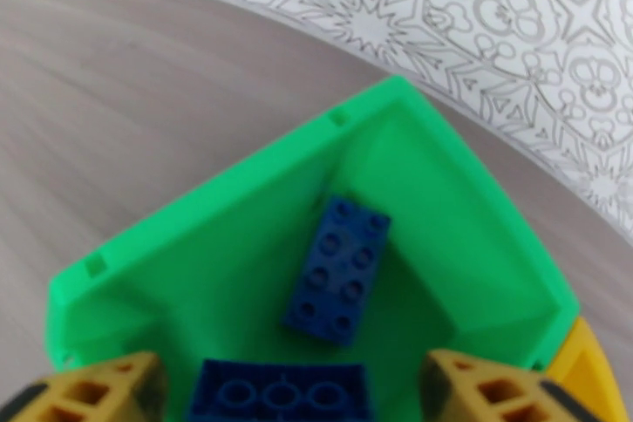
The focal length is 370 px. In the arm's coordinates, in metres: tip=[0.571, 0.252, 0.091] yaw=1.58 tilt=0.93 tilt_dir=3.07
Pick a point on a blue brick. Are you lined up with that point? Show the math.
Blue brick: pixel (281, 404)
Where the gripper would land, going straight down: (301, 374)
Error right in the picture ≈ -0.006 m
Error up in the picture ≈ -0.009 m
Picture right, in the arm's axes = (cos(yaw), sin(yaw)) = (cos(1.58), sin(1.58)) = (-0.009, 1.000)
Picture up, in the arm's axes = (-sin(yaw), cos(yaw)) = (-1.000, -0.009)
Move = error right × picture right + error up × picture up = -0.006 × (-0.009, 1.000) + (-0.009) × (-1.000, -0.009) = (0.009, -0.006) m
Target = tip + move = (0.571, 0.252) + (0.009, -0.006) = (0.580, 0.246) m
Length of the move = √(0.009² + (-0.006)²) = 0.011 m
Lined up (within 0.02 m)? 0.011 < 0.02, so yes
